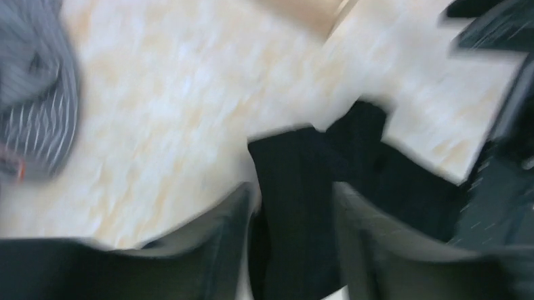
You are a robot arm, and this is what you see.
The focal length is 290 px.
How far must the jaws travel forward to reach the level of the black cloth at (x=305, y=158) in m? Estimated 0.105m.
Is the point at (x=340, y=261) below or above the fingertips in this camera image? In the camera image, the point at (x=340, y=261) is below the fingertips.
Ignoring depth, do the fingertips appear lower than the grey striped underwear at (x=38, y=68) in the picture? Yes.
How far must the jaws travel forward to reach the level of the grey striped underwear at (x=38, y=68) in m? Estimated 0.149m.
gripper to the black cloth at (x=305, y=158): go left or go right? Right, no doubt.
